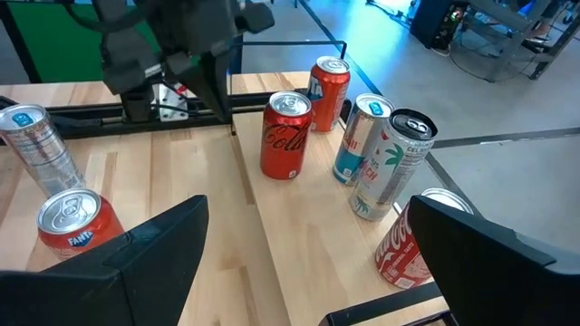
[request] If a pointer landed on the red cola can near (401,266) when it was meant for the silver can near (29,134), which direction would correct it, right or left?
[reply] left
[request] Were the blue-tabbed can near (373,108) and the silver can near (29,134) swapped, would the camera then see the silver can near (29,134) to the right or left of the blue-tabbed can near (373,108)?
[reply] right
[request] With y pointing up, when moving the mouse from the silver can near (29,134) to the red cola can near (401,266), is the vertical offset negative or positive?
[reply] negative
